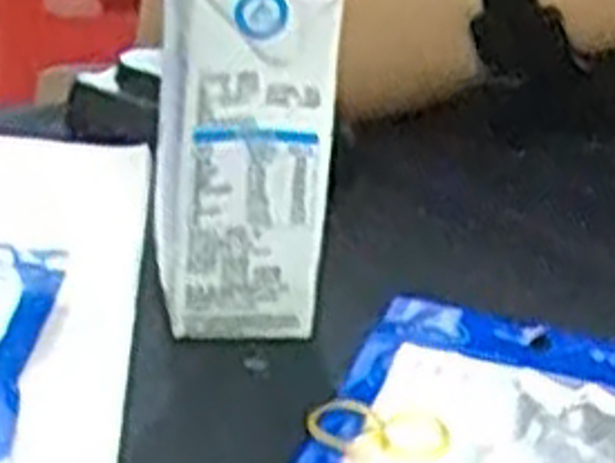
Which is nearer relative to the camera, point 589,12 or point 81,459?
point 81,459

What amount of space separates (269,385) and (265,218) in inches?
1.81

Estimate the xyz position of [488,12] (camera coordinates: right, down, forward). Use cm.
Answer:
(6.4, -7.8, 53.2)

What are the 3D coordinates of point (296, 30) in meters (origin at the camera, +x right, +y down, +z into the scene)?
(-0.003, -0.052, 0.393)

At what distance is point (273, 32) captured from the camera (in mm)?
393

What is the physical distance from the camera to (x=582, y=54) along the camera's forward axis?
1.731 ft

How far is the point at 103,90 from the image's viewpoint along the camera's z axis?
0.57 meters

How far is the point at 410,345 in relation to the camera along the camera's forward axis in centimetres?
43.2

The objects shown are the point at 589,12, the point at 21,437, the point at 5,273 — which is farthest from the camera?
the point at 589,12

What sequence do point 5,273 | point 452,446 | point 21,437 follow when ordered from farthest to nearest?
point 5,273, point 452,446, point 21,437

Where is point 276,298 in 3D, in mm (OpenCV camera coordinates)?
(-9, 19, 433)

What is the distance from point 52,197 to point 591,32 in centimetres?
21.0

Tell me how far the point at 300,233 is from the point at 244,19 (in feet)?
0.23

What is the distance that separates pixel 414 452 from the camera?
0.39 m

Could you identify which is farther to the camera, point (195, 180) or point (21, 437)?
point (195, 180)

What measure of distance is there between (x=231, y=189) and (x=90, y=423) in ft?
0.25

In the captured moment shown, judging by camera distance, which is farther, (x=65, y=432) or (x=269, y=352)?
(x=269, y=352)

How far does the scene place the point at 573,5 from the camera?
515mm

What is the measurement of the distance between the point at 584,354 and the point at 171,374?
12.0cm

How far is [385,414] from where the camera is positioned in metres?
0.40

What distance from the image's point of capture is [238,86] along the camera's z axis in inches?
15.61

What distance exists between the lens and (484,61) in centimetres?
53.1
